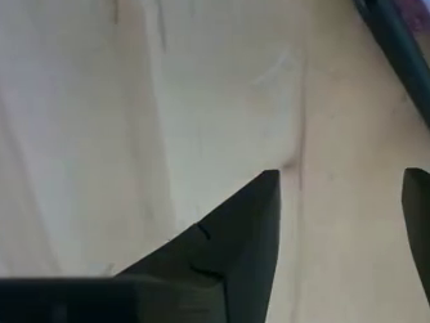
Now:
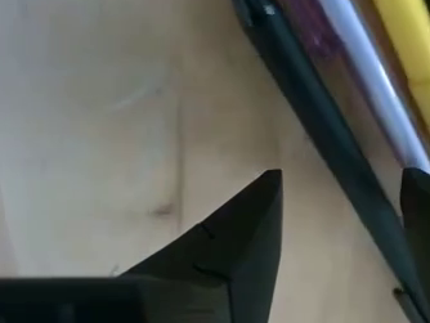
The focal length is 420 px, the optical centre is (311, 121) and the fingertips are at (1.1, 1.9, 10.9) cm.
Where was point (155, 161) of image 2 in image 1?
[283, 125]
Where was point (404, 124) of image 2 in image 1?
out of view
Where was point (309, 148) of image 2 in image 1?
[408, 104]
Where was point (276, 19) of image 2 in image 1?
[384, 1]
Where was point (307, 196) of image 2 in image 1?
[404, 145]
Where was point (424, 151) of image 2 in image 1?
out of view
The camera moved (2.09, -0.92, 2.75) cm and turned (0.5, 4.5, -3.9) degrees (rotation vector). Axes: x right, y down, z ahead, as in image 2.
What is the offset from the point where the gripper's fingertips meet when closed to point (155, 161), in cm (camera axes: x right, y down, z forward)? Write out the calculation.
In image 1: (283, 125)
Lens distortion: small
With the camera's turn undone = (283, 125) rotated by (-0.5, -4.5, 3.9) degrees = (249, 126)
Disparity in x = 249 - 155 = 94 px
Pixels from centre = 249 - 311 = -62 px
Depth = (focal length · move right - pixels from centre · move ahead) / disparity = (420 · 2.09 - (-62) · 2.75) / 94 = (877.8 - (-170.5)) / 94 = 1048.3 / 94 = 11.2 cm
Right of the camera = (x - centre x) · depth / focal length = (155 - 311) · 11.2 / 420 = -4.2 cm
Down from the camera = (y - centre y) · depth / focal length = (161 - 121) · 11.2 / 420 = 1.1 cm
Offset = (right, down, depth) - fingertips = (-4.2, 1.1, 11.2) - (1.1, 1.9, 10.9) = (-5.3, -0.8, 0.3) cm
If I closed now, would that point be between the fingertips? no
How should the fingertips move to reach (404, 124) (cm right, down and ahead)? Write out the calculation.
In image 1: out of view, so can't triangulate
Depth by eye ≈ 10.5 cm
Right of the camera = (x - centre x) · depth / focal length = (404 - 311) · 10.5 / 420 = 2.3 cm
Down from the camera = (y - centre y) · depth / focal length = (124 - 121) · 10.5 / 420 = 0.1 cm
Offset = (right, down, depth) - fingertips = (2.3, 0.1, 10.5) - (1.1, 1.9, 10.9) = (1.2, -1.8, -0.4) cm
If I closed now, would that point be between the fingertips? no
